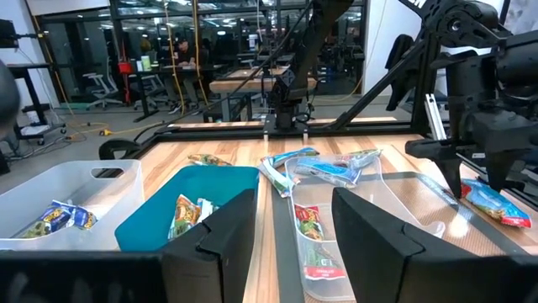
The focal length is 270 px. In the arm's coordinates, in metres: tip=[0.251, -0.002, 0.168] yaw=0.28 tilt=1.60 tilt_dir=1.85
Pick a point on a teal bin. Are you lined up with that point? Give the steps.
Teal bin: pixel (215, 183)
Spot straight below the gripper: below the picture
Gap right in the picture ≈ -0.107 m
Gap up in the picture ≈ 0.305 m
Picture right, in the arm's axes = (cos(yaw), sin(yaw)) = (cos(0.28), sin(0.28)) = (0.961, 0.276)
Picture up, in the arm's axes = (-sin(yaw), cos(yaw)) = (-0.276, 0.961)
Move = gap right × picture right + gap up × picture up = -0.107 × (0.961, 0.276) + 0.305 × (-0.276, 0.961) = (-0.187, 0.264) m
Goal = tip + move = (0.251, -0.002) + (-0.187, 0.264) = (0.064, 0.262) m
Length of the move = √((-0.187)² + 0.264²) = 0.324 m
Lined up (within 0.02 m)? 0.324 ≥ 0.02, so no
